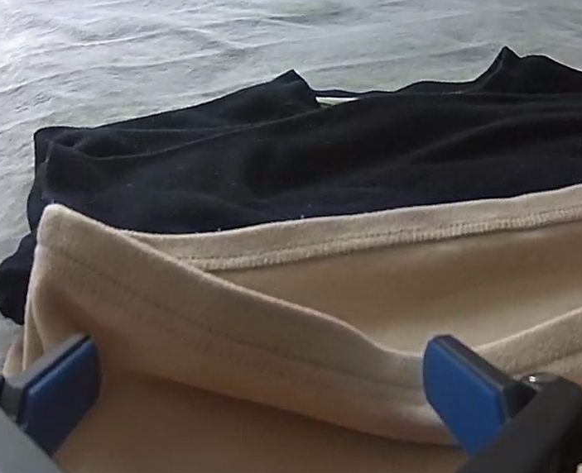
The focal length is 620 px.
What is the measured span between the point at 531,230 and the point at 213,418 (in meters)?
0.134

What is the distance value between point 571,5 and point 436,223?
413 millimetres

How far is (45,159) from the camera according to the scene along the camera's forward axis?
10.33 inches

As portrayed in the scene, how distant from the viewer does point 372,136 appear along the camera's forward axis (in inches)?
11.20

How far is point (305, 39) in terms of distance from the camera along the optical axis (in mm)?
436

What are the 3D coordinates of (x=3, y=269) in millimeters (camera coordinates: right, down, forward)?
(-100, 12, 200)

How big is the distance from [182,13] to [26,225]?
30.1 cm

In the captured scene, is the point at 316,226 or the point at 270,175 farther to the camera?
the point at 270,175

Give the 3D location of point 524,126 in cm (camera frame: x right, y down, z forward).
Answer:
(11.8, -5.4, 29.3)

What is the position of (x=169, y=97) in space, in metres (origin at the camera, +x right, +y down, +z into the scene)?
(-0.073, -0.083, 0.363)

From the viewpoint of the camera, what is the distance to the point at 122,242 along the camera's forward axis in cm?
17.1

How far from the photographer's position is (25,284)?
19.8 cm

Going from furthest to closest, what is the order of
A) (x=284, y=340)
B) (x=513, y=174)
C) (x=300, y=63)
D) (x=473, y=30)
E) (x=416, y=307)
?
(x=473, y=30) > (x=300, y=63) > (x=513, y=174) > (x=416, y=307) > (x=284, y=340)

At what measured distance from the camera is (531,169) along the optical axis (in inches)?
10.36

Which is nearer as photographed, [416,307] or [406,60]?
[416,307]

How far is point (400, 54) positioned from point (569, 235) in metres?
0.231

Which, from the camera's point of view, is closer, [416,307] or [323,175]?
[416,307]

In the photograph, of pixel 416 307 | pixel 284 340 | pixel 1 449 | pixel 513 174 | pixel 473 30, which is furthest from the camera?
pixel 473 30

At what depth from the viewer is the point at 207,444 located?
167 millimetres

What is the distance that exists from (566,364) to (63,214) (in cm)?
15.4

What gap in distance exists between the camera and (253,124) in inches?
12.22

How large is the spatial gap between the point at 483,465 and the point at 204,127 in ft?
0.852

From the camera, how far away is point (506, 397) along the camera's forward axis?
0.109 meters
